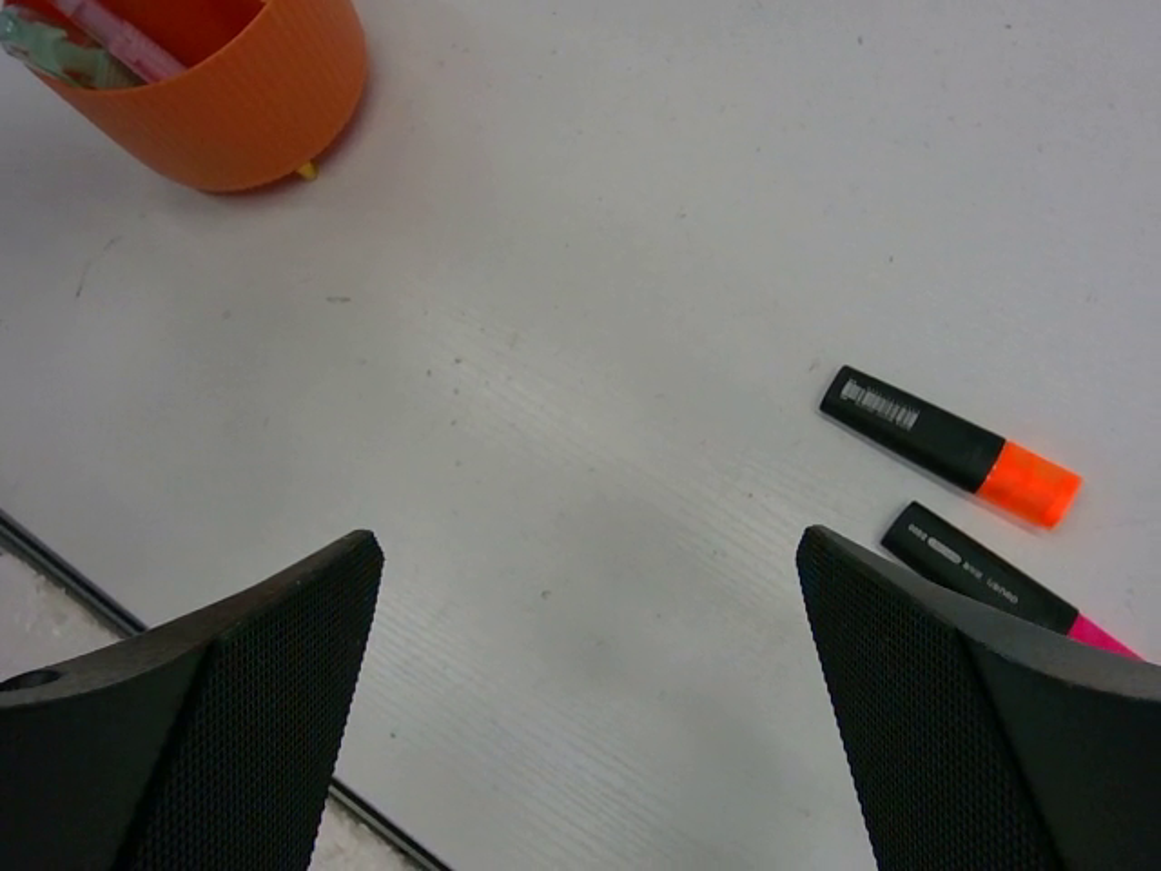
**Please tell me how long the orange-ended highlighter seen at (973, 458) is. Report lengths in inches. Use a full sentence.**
The overall length of the orange-ended highlighter seen at (973, 458) works out to 4.1in.

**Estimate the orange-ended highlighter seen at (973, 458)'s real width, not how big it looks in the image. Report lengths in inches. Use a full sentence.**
The orange-ended highlighter seen at (973, 458) measures 1.0in across.

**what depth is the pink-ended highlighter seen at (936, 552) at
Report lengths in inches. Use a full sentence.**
The distance from the camera to the pink-ended highlighter seen at (936, 552) comes out to 11.3in.

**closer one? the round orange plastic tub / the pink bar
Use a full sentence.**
Of the round orange plastic tub and the pink bar, the one in front from the camera's view is the pink bar.

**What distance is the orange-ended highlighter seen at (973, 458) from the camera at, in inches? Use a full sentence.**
The camera sees the orange-ended highlighter seen at (973, 458) at a depth of 11.5in.

